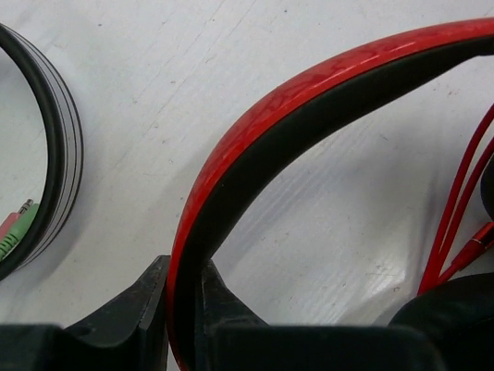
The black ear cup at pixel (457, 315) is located 4.1 inches from the end effector's fingertips.
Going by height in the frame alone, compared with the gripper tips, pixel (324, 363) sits lower.
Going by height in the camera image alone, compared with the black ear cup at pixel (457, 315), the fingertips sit higher.
